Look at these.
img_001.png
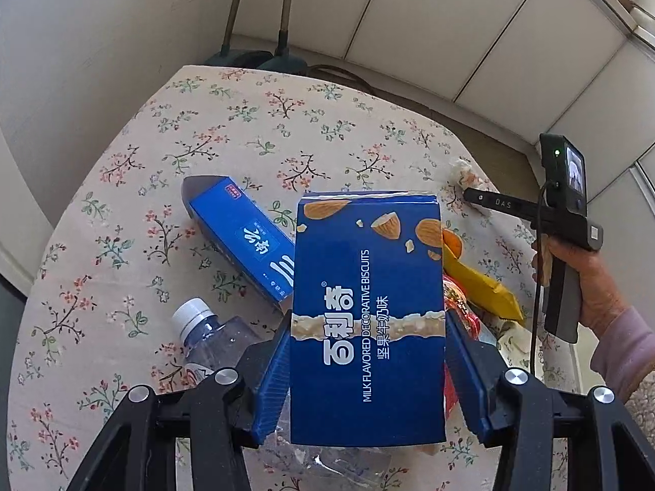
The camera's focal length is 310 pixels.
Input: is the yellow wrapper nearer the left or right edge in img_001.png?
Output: right
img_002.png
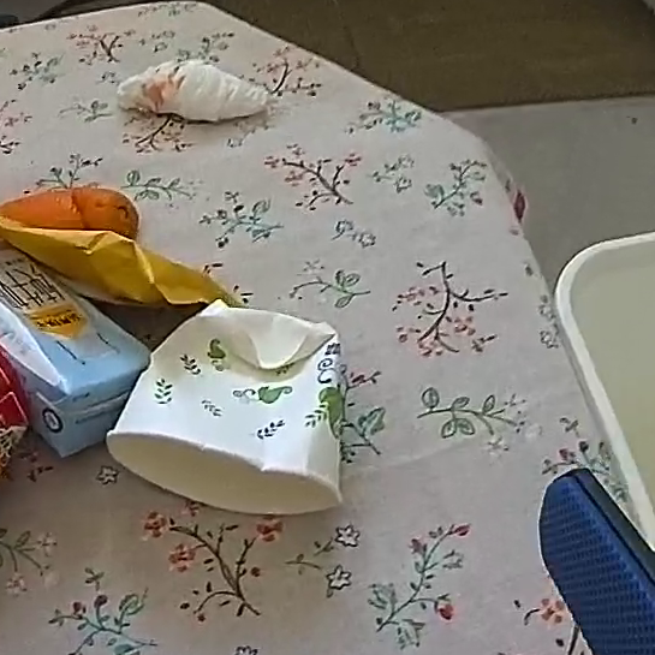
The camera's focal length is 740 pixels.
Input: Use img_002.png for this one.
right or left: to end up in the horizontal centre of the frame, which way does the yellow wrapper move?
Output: right
